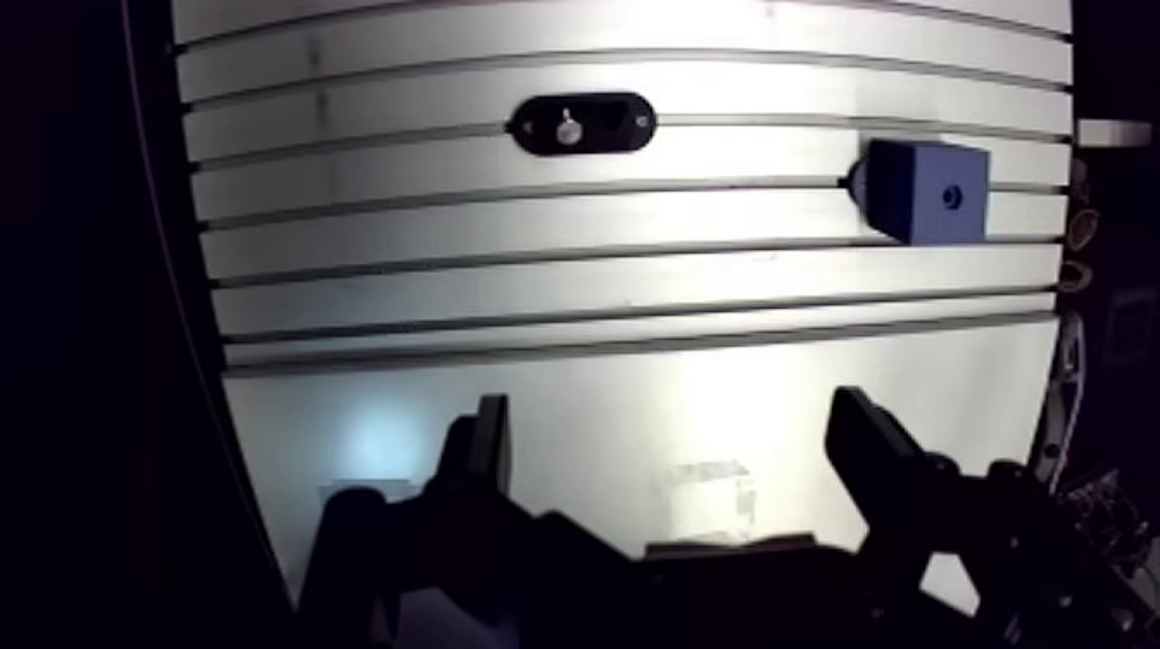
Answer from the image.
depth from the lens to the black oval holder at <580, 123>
Approx. 45.9 cm

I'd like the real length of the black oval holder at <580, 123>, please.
Approx. 11.0 cm

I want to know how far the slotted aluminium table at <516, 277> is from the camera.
Approx. 50.9 cm

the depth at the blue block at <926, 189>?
Approx. 42.2 cm

